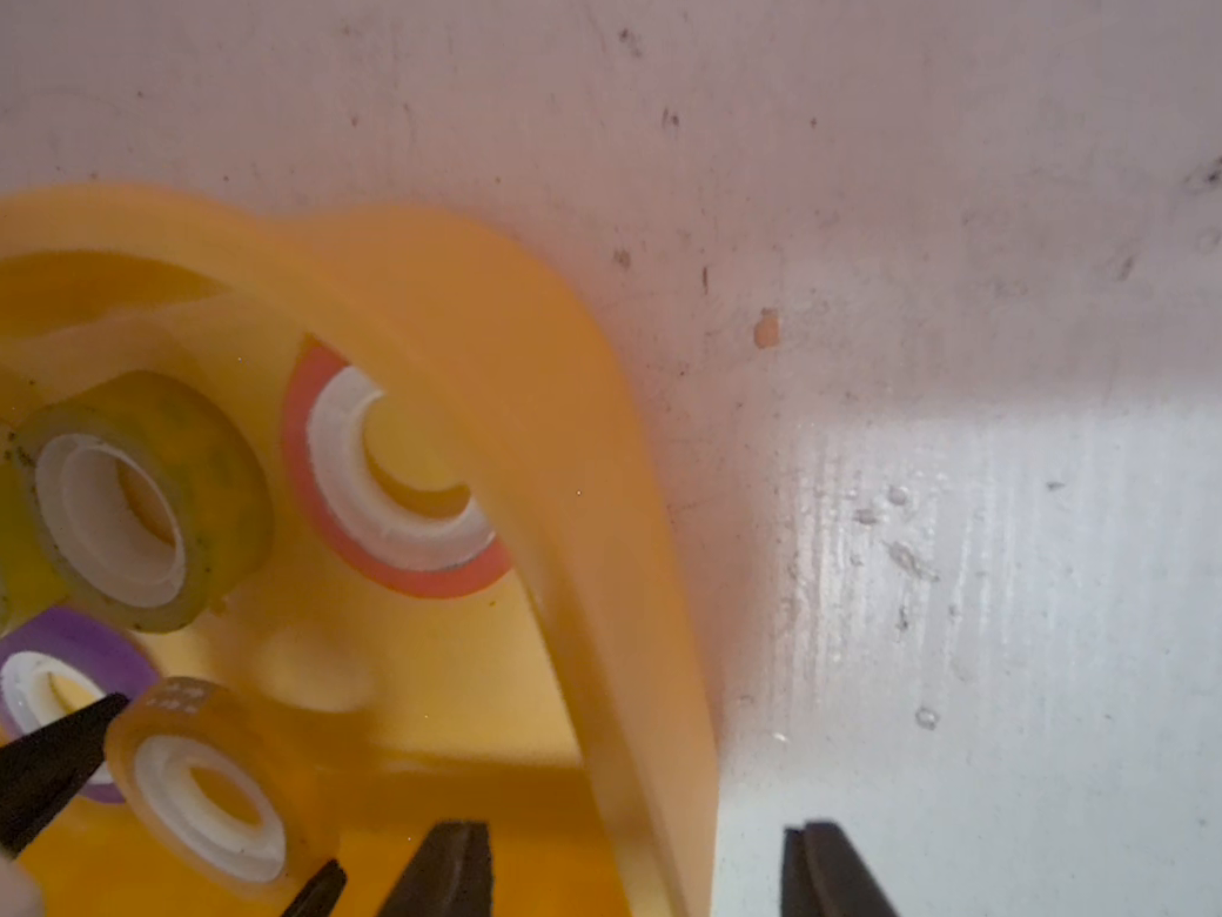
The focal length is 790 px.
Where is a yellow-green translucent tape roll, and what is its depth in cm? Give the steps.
Location: (143, 473)
Edge pixels: (45, 546), (254, 457)
Span in the image = sqrt((254 - 45)^2 + (546 - 457)^2) = 227 px
Physical span: about 4.7 cm
Depth = focal length * physical span / span in the image = 790 * 4.7 / 227 = 16.4 cm
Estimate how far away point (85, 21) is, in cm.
14.0
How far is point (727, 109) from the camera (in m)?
0.12
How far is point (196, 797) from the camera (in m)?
0.18
